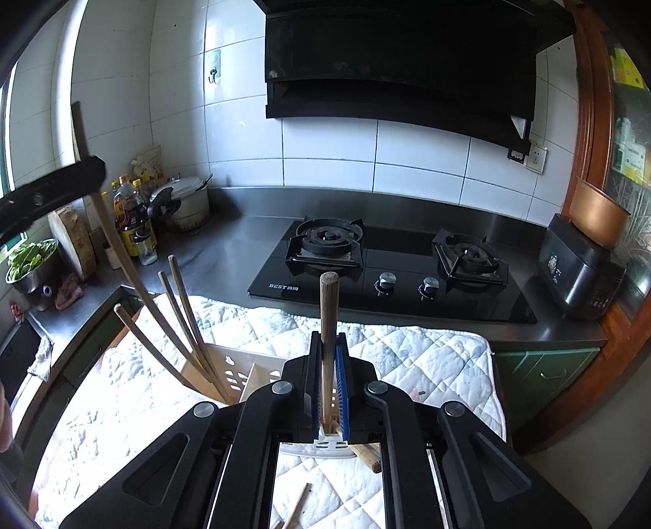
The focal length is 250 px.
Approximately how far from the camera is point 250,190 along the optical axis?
2.933 ft

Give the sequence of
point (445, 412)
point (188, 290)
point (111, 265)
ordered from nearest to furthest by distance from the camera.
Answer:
1. point (445, 412)
2. point (188, 290)
3. point (111, 265)

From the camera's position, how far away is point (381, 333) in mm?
441

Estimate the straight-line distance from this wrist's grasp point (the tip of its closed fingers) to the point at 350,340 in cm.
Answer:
31.3

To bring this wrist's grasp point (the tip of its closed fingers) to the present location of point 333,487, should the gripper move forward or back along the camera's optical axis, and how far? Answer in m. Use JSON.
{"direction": "forward", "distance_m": 0.100}

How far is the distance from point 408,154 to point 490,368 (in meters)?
0.697

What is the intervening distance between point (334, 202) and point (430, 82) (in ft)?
1.779

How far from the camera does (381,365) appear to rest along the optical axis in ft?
1.268

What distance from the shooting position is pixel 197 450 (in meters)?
0.048

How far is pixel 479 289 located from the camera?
584mm

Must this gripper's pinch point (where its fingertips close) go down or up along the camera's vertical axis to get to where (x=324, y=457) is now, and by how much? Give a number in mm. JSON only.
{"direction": "down", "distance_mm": 196}

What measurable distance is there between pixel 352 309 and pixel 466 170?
0.656 m

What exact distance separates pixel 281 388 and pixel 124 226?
0.879 m

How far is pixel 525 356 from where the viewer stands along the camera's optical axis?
0.453 metres

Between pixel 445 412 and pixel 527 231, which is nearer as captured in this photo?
pixel 445 412

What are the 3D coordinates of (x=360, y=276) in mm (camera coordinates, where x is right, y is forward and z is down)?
(92, 629, -2)

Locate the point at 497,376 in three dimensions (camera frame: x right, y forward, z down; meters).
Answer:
(0.319, 0.354, 0.183)

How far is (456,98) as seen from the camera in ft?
1.782

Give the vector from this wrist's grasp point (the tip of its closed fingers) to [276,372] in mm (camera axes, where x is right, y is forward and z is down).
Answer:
(-52, 121, 65)

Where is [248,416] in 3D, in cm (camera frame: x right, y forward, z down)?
(-2.2, 6.3, 4.1)

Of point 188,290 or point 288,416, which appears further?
point 188,290

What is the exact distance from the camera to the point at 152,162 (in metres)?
0.835

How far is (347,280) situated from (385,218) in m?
0.373

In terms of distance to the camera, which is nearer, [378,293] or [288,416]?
[288,416]

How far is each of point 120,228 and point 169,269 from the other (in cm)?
26.3

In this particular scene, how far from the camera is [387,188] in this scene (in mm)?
831

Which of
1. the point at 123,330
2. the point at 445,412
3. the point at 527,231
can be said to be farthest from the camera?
the point at 527,231
